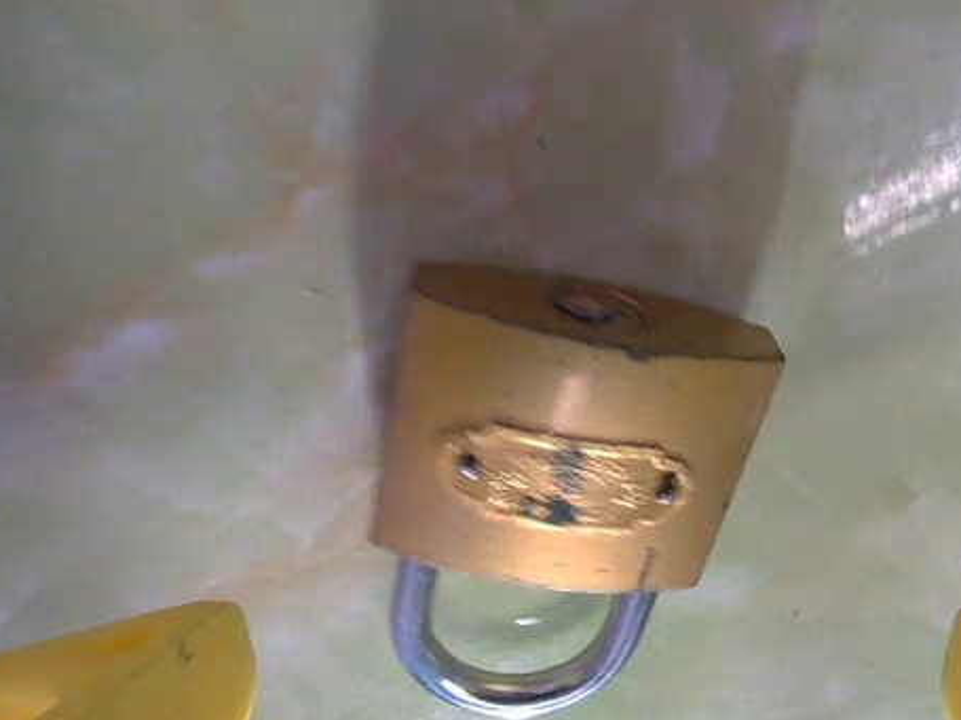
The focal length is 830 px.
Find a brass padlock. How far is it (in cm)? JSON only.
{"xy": [575, 425], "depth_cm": 10.0}
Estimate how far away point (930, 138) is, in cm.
10.7
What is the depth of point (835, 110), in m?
0.104
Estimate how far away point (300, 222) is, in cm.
10.6
